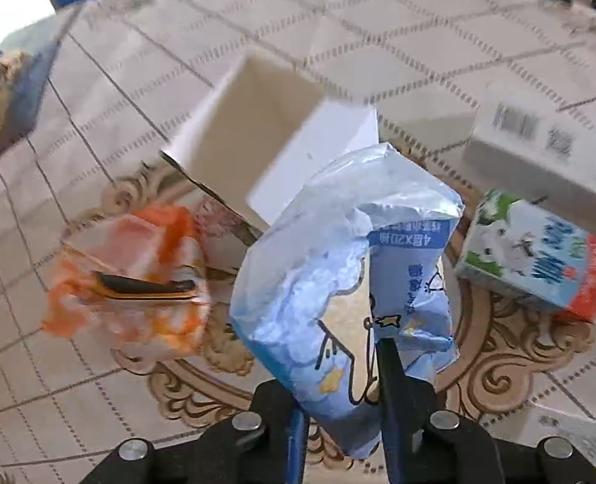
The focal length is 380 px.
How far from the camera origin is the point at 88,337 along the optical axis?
277 millimetres

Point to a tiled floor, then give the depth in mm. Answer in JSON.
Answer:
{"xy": [401, 15], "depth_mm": 288}

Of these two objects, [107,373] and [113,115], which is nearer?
[107,373]

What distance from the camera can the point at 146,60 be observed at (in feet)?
1.115

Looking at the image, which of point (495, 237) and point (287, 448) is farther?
point (495, 237)

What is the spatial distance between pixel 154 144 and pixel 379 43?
8.35 inches

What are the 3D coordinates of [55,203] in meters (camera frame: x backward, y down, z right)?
(-0.320, -0.039, -0.245)

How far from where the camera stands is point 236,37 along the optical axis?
31.9 centimetres

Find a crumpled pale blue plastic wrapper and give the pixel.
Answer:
(347, 277)

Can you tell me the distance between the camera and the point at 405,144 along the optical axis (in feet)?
0.842

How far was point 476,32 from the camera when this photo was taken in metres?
0.270

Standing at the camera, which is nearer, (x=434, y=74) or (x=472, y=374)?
(x=472, y=374)

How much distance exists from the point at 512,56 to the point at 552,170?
130mm

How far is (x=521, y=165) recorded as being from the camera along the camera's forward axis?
8.36 inches

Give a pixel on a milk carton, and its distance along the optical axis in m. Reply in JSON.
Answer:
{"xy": [535, 258], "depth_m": 0.188}

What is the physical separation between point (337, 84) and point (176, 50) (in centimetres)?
17.8

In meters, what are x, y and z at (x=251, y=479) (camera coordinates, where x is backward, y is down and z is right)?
(-0.065, 0.048, -0.011)

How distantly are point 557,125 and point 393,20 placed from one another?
0.173 metres

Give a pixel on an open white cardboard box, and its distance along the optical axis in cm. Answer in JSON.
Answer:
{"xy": [266, 136], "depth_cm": 19.6}

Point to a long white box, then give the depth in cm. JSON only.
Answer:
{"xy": [584, 168], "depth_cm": 19.4}

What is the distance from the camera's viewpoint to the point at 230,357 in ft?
0.806

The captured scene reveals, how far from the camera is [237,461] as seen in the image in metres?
0.066
